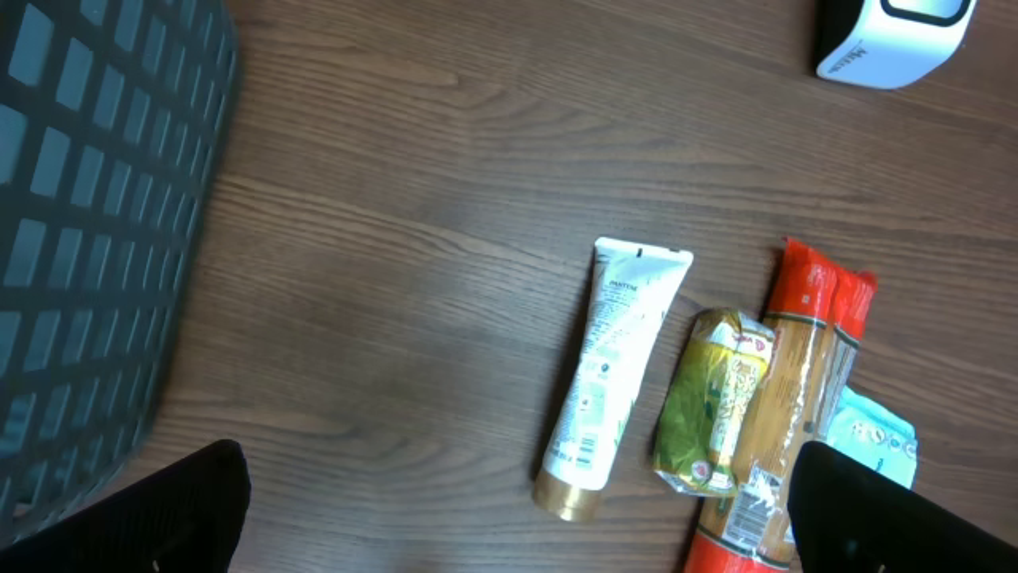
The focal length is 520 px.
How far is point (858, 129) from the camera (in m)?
0.456
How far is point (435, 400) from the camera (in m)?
0.400
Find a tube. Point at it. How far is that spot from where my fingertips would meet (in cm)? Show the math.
Where the fingertips would meet: pixel (505, 470), depth ≈ 9.5 cm
Tube: pixel (638, 269), depth ≈ 38.6 cm
Ahead = object depth − fingertip depth = 38.6 − 9.5 = 29.1 cm
Right of the fingertips ≈ 9.7 cm
Down from the fingertips ≈ -4.7 cm
Distance = √(ahead² + right² + down²) = √(29.1² + 9.7² + (-4.7)²) = 31.0 cm
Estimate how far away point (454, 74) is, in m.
0.415
